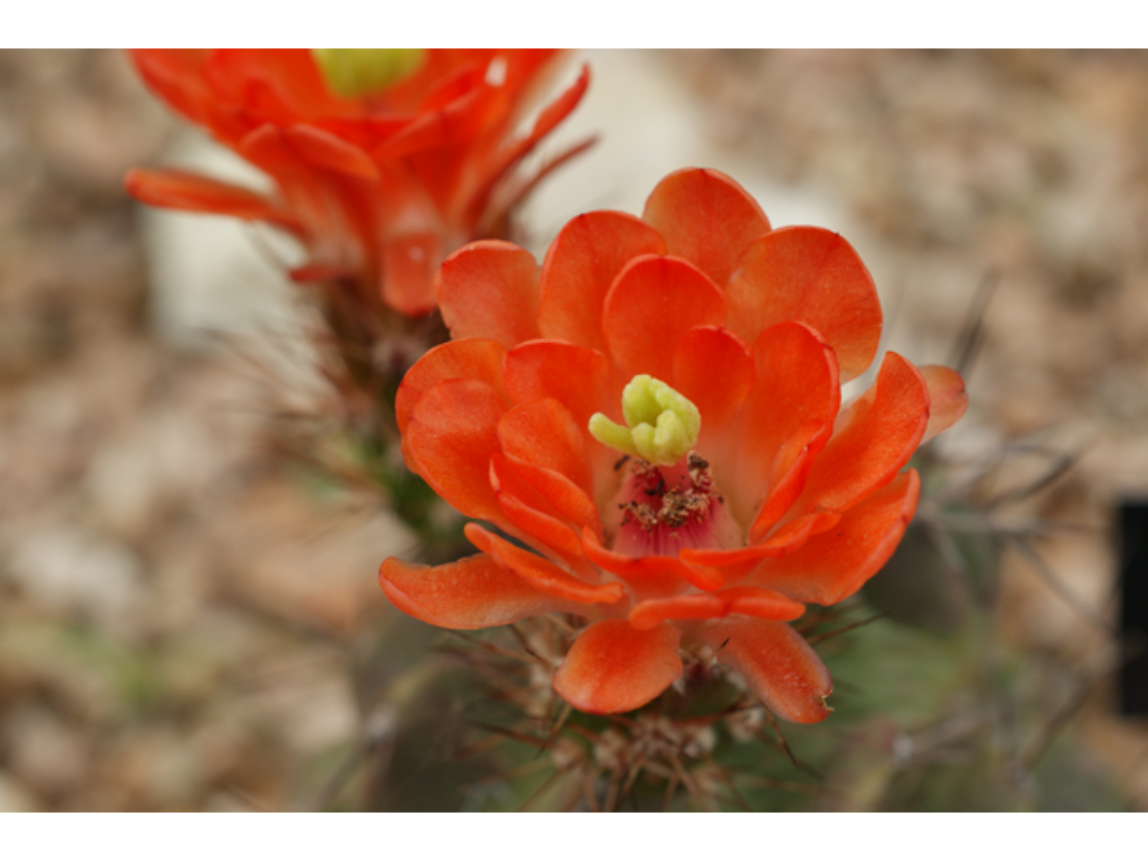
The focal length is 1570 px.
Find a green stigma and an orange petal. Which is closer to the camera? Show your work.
Green stigma: at (365, 69), depth ≈ 16.9 cm
Orange petal: at (782, 420), depth ≈ 13.5 cm
Depths: 13.5 < 16.9
Closer: orange petal
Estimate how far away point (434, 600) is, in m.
0.127
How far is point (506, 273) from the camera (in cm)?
13.5
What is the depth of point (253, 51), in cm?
17.1
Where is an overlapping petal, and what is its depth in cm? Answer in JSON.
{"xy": [467, 594], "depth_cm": 12.9}
